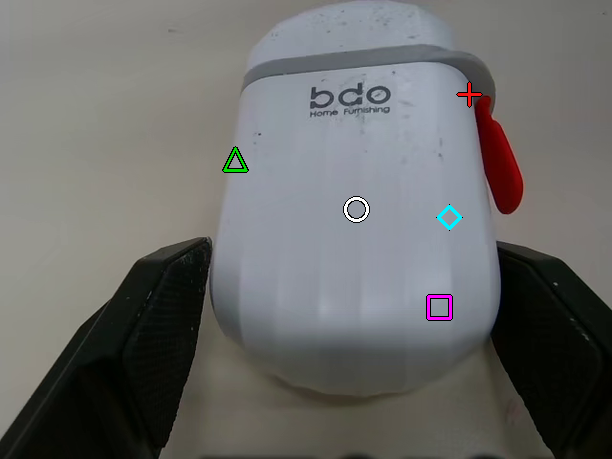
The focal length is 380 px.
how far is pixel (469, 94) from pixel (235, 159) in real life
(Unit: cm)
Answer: roughly 6.1 cm
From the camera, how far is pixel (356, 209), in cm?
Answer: roughly 7.5 cm
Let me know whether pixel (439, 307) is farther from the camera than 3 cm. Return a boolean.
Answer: true
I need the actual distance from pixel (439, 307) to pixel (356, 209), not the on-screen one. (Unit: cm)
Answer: roughly 2.4 cm
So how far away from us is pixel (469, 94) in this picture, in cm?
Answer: roughly 9.4 cm
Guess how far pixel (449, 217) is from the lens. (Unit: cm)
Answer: roughly 7.2 cm
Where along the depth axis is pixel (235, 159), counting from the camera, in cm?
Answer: roughly 9.0 cm
